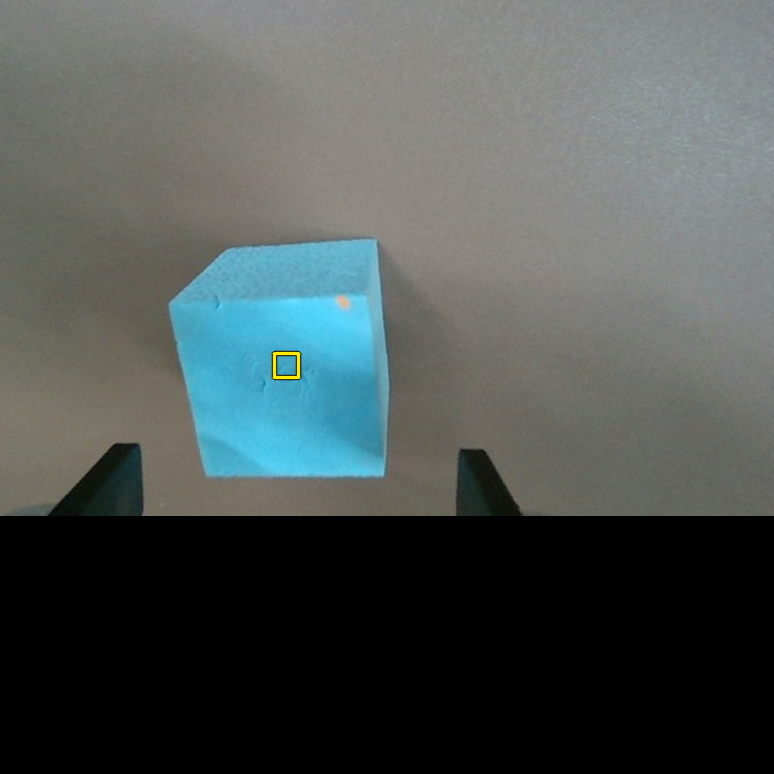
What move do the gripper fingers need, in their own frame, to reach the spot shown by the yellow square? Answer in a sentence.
I can touch the spot shown by the yellow square with my fingertips by moving 0.1 inches to the left, 1.4 inches up and 0.2 inches back.
